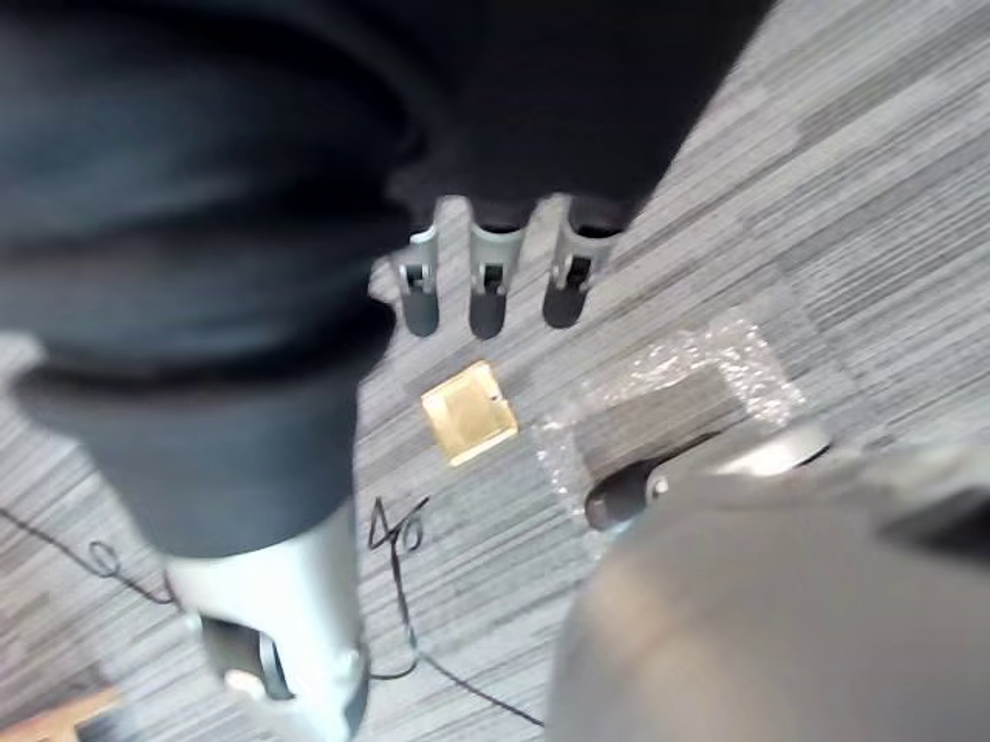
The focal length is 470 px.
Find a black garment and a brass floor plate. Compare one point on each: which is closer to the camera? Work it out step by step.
Black garment: at (204, 153), depth ≈ 4.0 cm
Brass floor plate: at (469, 413), depth ≈ 65.0 cm
Depths: 4.0 < 65.0
Closer to the camera: black garment
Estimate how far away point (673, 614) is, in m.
0.14
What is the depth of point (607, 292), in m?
0.64
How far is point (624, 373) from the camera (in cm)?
61.8
